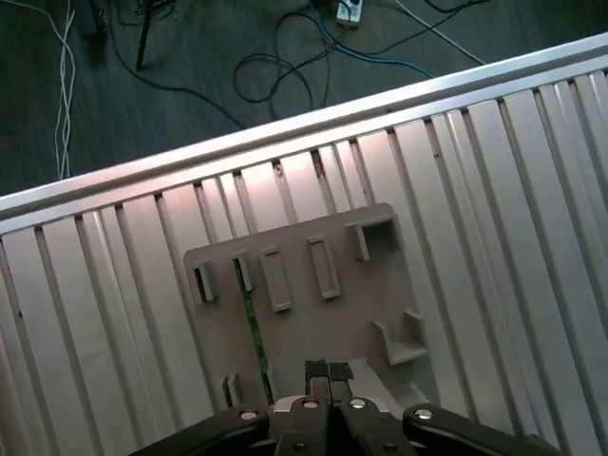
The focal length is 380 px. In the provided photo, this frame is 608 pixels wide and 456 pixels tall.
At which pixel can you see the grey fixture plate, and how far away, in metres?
(305, 332), 0.359 metres

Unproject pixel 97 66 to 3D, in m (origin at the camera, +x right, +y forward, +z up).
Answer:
(-0.666, 1.210, 0.541)

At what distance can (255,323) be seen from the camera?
35.1 centimetres

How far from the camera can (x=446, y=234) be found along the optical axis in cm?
37.5

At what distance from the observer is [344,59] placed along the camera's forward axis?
1.237 metres

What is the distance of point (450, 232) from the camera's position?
375 mm

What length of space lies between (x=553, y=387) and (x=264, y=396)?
287 millimetres

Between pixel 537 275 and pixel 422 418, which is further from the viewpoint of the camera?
pixel 537 275

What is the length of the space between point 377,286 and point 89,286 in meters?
0.278

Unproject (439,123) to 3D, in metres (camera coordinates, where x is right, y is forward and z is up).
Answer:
(0.139, 0.379, 0.112)

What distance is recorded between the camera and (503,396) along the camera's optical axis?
371 mm

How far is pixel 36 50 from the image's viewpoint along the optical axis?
3.967 feet

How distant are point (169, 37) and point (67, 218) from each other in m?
1.078

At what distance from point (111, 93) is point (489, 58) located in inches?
49.72

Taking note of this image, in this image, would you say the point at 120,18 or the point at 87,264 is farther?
the point at 120,18

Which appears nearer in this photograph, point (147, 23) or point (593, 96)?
point (593, 96)

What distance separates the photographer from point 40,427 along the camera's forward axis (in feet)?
1.160

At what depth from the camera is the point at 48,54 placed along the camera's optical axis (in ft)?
3.967
